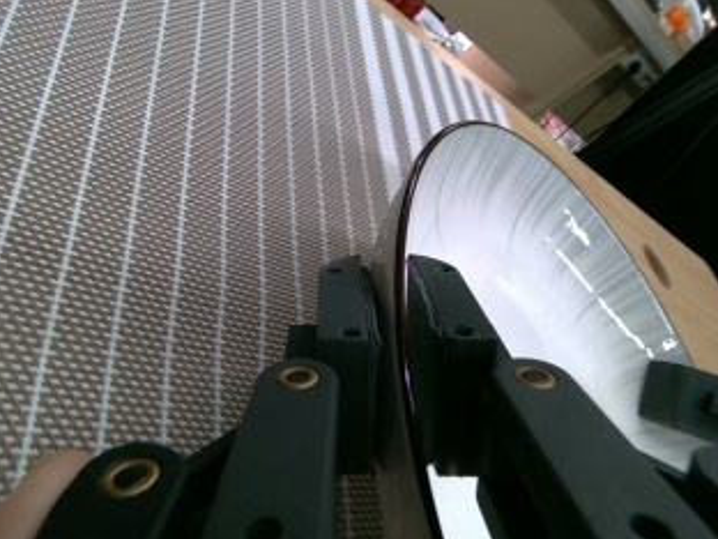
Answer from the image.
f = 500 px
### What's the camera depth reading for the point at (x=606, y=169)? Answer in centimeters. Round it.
roughly 149 cm

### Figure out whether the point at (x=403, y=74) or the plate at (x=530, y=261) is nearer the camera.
the plate at (x=530, y=261)

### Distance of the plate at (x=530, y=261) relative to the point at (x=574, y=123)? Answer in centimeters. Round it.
roughly 195 cm

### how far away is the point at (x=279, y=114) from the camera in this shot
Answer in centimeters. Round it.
roughly 19 cm

